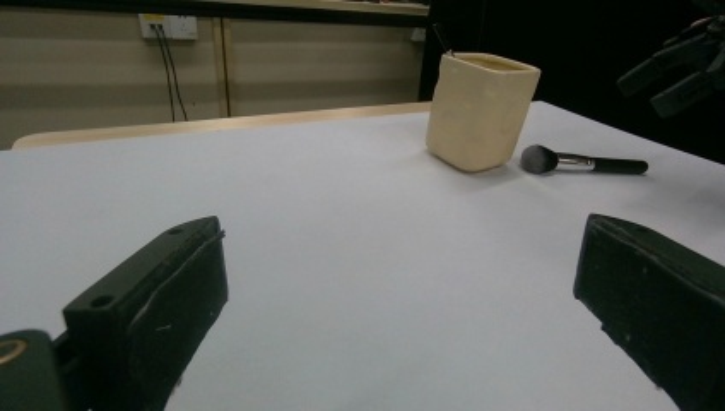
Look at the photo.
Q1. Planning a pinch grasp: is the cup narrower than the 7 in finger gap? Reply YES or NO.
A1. YES

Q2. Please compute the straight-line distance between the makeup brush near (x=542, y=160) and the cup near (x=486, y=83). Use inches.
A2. 4.9

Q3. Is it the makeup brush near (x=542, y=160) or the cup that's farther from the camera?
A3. makeup brush

